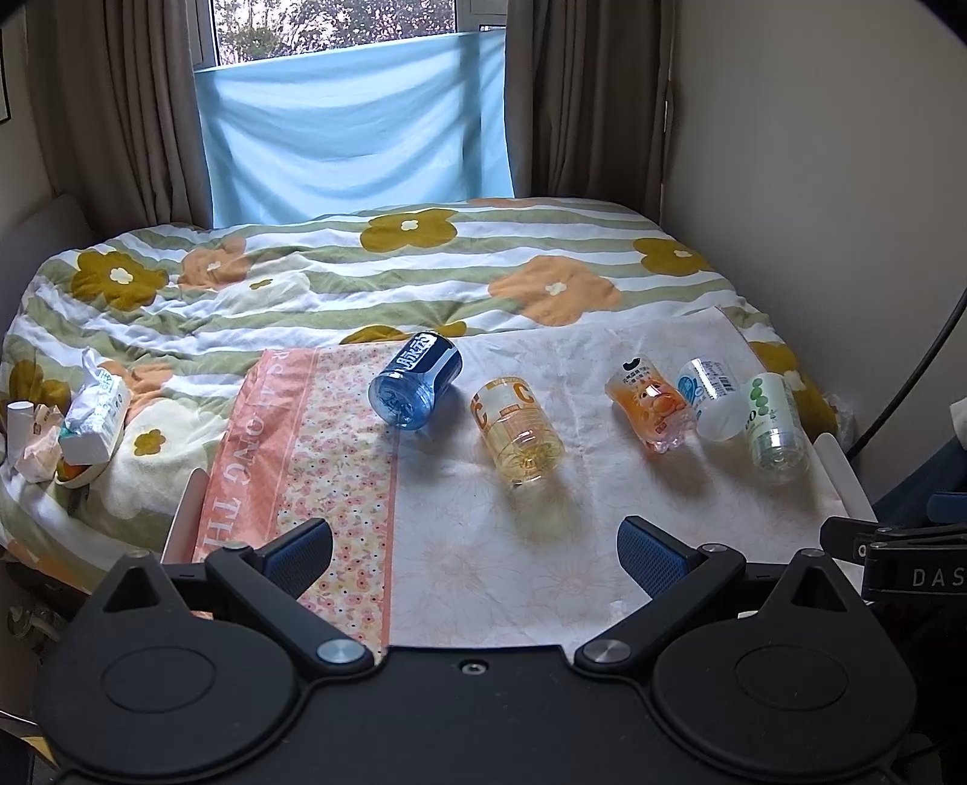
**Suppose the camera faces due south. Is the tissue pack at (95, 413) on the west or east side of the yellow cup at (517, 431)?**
East.

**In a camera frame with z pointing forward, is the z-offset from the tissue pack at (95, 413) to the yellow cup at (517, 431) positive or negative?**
Negative.

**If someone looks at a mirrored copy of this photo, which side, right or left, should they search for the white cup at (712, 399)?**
Left.

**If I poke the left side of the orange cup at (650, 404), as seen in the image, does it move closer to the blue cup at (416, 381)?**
No.

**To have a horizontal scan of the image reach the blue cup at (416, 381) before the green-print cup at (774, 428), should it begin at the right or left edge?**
Left.

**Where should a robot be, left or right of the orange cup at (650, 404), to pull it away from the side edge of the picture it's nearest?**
Left.

